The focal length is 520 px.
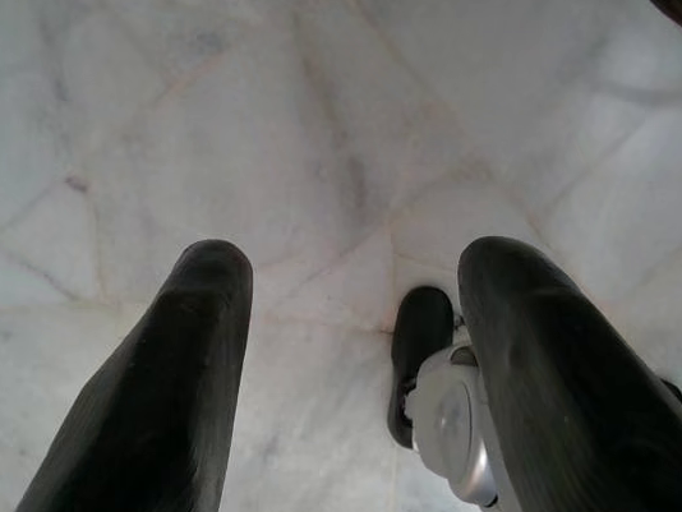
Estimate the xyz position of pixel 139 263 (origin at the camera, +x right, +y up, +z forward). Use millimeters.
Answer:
(-263, -10, 666)

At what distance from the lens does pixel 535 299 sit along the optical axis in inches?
3.07

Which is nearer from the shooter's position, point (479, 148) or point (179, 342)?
point (179, 342)

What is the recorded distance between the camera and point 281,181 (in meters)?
0.66

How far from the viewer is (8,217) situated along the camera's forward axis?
67.2 cm

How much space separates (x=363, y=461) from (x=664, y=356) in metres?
0.40

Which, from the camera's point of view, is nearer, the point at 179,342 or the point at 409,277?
the point at 179,342

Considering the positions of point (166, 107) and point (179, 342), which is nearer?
point (179, 342)

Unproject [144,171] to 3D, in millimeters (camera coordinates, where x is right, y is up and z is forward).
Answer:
(-257, 110, 664)

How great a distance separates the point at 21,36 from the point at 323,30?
0.41 metres

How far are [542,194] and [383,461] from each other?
1.274 feet

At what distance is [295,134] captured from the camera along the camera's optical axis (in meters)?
0.66

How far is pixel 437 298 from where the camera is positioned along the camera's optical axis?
2.102 feet

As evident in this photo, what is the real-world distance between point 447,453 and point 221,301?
12.28 inches

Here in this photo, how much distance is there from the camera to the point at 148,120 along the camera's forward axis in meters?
0.66

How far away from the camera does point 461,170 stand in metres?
0.66

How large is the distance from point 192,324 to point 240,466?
0.66 m

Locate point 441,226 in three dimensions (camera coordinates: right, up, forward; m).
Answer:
(0.124, 0.037, 0.655)

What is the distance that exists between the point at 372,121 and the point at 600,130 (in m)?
0.29

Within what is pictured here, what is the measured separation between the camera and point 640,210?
0.66 meters

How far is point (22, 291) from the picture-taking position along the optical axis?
0.67m
